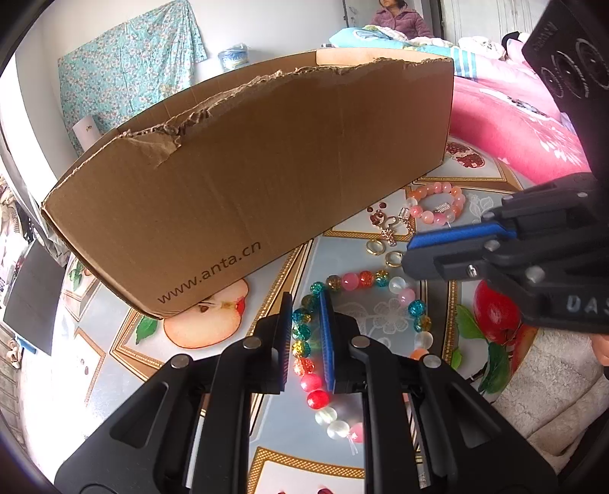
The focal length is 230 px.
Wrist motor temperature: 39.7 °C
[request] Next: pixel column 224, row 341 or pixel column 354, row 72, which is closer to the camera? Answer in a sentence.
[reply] The nearer to the camera, of pixel column 224, row 341 and pixel column 354, row 72, is pixel column 354, row 72.
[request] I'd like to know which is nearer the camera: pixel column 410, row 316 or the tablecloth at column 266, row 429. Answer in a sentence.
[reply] In this photo, of pixel column 410, row 316 and the tablecloth at column 266, row 429, the one closer to the camera is the tablecloth at column 266, row 429.
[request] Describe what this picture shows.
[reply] Black gripper jaws reach toward beaded jewellery on a fruit-patterned table beside a cardboard box, with a bed and a person in the background.
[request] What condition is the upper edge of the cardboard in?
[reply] It is torn and ragged.
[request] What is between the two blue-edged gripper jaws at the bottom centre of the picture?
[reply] A colourful beaded bracelet
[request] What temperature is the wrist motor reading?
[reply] The wrist motor reads 39.7 °C.
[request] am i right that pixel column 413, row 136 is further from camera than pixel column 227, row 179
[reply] yes
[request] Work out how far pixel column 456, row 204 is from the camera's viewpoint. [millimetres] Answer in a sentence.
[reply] In camera coordinates, pixel column 456, row 204 has a depth of 179 millimetres.
